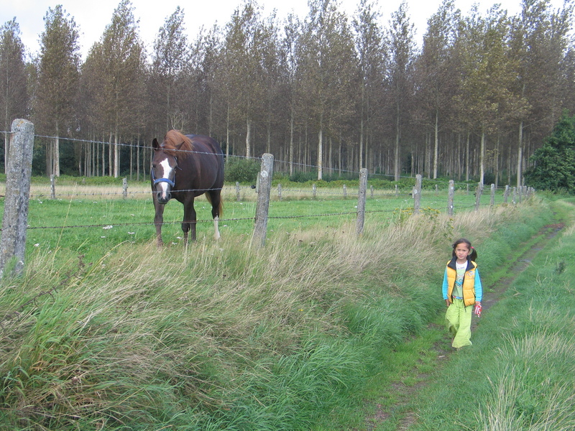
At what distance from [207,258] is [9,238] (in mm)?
1817

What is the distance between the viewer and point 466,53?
123 ft

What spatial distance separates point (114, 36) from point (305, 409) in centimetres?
3650

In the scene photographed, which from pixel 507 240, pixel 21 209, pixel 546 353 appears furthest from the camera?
pixel 507 240

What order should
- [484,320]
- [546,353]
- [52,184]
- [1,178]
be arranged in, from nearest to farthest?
1. [546,353]
2. [484,320]
3. [52,184]
4. [1,178]

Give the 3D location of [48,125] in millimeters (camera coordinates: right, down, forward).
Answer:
(-18334, -6920, 33844)

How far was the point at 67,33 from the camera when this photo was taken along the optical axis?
3334 cm

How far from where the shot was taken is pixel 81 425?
2.29 metres

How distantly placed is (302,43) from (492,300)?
3893 cm

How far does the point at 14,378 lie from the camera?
2.29 metres

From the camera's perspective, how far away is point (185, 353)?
307 centimetres

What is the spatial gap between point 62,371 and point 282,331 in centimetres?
196

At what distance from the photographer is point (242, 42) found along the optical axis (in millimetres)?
38000

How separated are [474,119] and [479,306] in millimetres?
36812

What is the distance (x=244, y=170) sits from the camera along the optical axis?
118ft

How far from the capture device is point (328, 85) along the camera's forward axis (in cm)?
3953

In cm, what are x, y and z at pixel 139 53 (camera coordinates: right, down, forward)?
(-1170, -1284, 3494)

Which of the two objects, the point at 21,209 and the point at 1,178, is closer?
the point at 21,209

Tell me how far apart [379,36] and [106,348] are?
151ft

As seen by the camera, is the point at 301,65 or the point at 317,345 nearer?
the point at 317,345

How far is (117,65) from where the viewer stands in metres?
33.1

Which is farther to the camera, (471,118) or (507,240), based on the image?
(471,118)

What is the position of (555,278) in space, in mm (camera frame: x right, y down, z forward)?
(4575, 1075, 7539)
